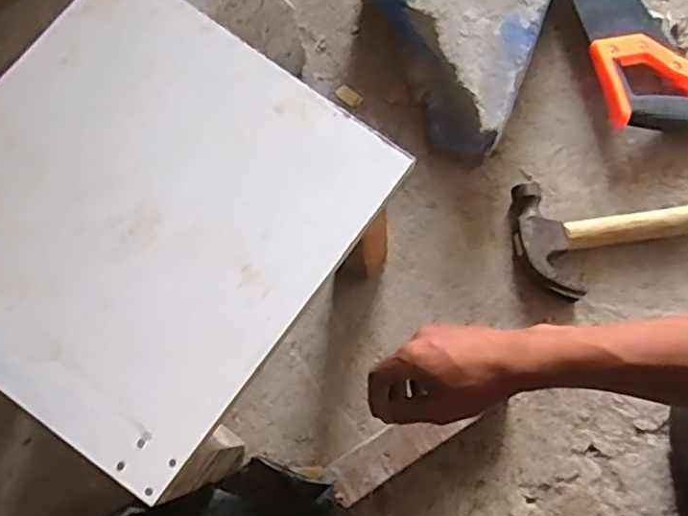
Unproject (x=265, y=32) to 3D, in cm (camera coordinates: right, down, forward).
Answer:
(-6.9, -20.1, 59.0)

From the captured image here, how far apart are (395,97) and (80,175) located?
369 mm

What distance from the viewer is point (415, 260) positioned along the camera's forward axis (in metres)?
0.659

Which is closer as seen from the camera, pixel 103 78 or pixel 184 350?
pixel 184 350

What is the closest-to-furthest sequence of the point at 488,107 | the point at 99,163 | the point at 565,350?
the point at 565,350, the point at 99,163, the point at 488,107

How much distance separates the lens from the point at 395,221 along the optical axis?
0.671 metres

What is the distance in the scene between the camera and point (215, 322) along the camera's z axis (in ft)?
1.407

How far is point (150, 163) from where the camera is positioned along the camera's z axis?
1.502ft

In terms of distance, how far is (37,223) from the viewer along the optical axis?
17.79 inches

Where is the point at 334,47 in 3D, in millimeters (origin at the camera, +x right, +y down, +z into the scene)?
(-9, -233, 729)

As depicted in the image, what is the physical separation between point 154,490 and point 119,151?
23.5 cm

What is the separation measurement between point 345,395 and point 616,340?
0.300m

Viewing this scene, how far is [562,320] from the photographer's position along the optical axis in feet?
2.075

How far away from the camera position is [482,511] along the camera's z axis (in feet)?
1.921

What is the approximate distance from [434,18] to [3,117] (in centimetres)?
40.3

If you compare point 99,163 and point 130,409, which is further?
point 99,163

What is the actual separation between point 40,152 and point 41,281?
0.309 feet

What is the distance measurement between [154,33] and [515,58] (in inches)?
13.51

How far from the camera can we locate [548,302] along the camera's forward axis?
2.094 ft

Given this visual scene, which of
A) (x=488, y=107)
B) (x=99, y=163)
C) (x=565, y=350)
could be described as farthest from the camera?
(x=488, y=107)

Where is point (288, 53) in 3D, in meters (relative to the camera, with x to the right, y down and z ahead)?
(-0.054, -0.204, 0.658)

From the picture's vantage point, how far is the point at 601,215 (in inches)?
26.24

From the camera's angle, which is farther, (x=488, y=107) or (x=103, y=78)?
(x=488, y=107)
